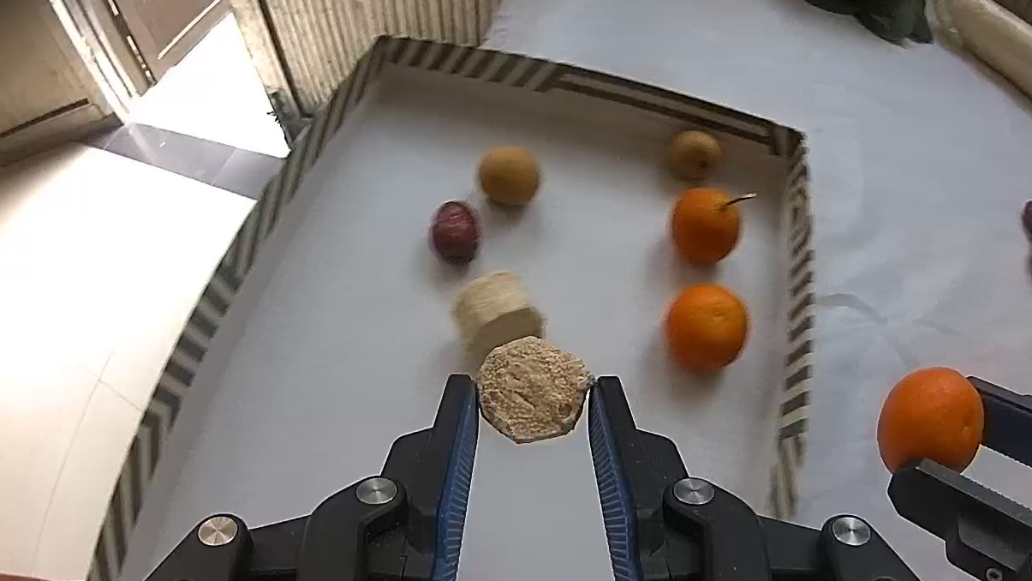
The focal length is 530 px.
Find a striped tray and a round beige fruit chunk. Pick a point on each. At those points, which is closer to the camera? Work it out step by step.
Striped tray: at (658, 112), depth ≈ 24.5 cm
Round beige fruit chunk: at (534, 387), depth ≈ 11.8 cm
Comparison: 11.8 < 24.5
Closer: round beige fruit chunk
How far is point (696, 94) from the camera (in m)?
0.288
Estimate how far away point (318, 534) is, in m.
0.067
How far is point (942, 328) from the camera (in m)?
0.216
